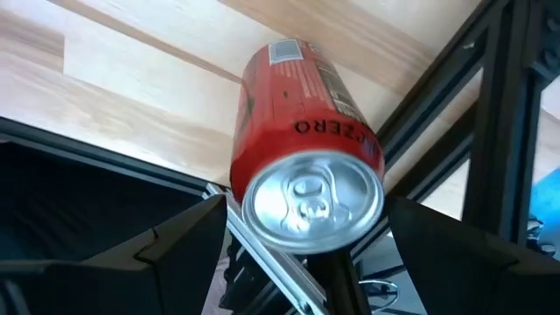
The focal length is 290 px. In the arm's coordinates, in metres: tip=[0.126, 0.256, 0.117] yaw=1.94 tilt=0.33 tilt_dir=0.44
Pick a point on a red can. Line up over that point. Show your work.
Red can: at (302, 131)
Spot straight below the gripper: (311, 207)
Gap right in the image ≈ -0.004 m
Gap up in the image ≈ 0.028 m
Image right, in the arm's axes = (cos(yaw), sin(yaw)) = (cos(1.94), sin(1.94)) = (-0.361, 0.933)
Image up, in the arm's axes = (-sin(yaw), cos(yaw)) = (-0.933, -0.361)
Move = gap right · image right + gap up · image up = -0.004 · (-0.361, 0.933) + 0.028 · (-0.933, -0.361) = (-0.025, -0.014) m
Goal = tip + move = (0.126, 0.256) + (-0.025, -0.014) = (0.101, 0.242) m
Distance to move = √((-0.025)² + (-0.014)²) = 0.029 m
Lined up before the move (within 0.02 m)? 0.029 ≥ 0.02, so no
